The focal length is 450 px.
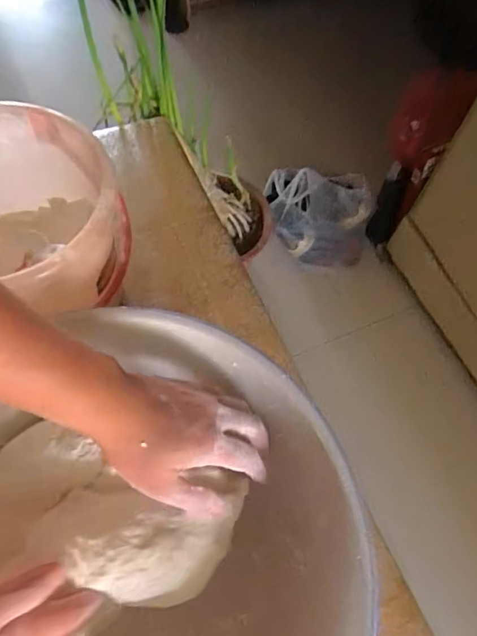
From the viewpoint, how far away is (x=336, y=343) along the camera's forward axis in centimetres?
110.7

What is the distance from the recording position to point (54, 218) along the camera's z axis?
1.779ft

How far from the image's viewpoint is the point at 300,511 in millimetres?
399

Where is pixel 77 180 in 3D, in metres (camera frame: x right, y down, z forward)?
(-0.176, -0.150, 0.494)

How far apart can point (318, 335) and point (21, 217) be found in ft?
2.43

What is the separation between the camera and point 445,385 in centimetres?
116.4

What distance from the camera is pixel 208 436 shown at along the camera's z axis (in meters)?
0.33

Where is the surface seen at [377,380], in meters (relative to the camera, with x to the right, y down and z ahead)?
(0.344, 0.156, 1.119)

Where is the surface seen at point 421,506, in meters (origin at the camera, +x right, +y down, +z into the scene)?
(0.427, 0.440, 1.055)

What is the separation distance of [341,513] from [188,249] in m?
0.38

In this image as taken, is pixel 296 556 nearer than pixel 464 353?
Yes

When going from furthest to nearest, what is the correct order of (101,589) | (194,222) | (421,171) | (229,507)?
(421,171)
(194,222)
(229,507)
(101,589)

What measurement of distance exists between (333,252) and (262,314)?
25.16 inches

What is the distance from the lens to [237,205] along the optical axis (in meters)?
1.01

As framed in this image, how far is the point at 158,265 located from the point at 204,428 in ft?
0.99

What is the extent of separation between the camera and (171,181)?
0.65 metres

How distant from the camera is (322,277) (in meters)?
1.13

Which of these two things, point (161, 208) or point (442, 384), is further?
point (442, 384)

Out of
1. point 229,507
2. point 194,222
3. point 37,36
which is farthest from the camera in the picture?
point 37,36

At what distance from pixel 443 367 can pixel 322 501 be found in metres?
0.94

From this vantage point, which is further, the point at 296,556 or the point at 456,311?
the point at 456,311

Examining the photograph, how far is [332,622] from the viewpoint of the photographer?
1.087 feet

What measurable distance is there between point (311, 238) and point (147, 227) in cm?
58.2
